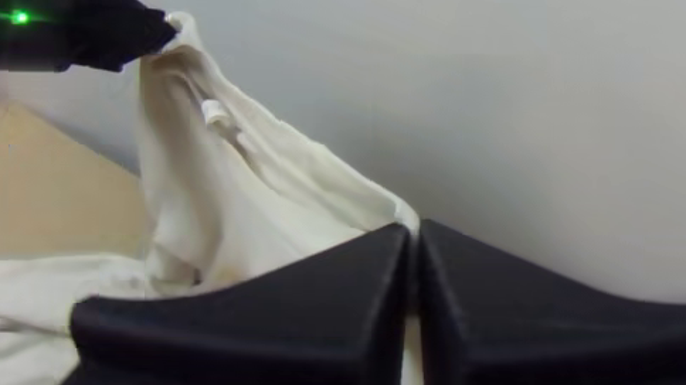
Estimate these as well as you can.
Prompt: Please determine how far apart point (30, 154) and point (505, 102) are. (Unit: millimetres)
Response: 641 mm

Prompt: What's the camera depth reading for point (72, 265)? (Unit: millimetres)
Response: 488 mm

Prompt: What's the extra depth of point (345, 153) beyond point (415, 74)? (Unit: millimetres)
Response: 76 mm

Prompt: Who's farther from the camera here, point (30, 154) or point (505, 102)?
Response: point (30, 154)

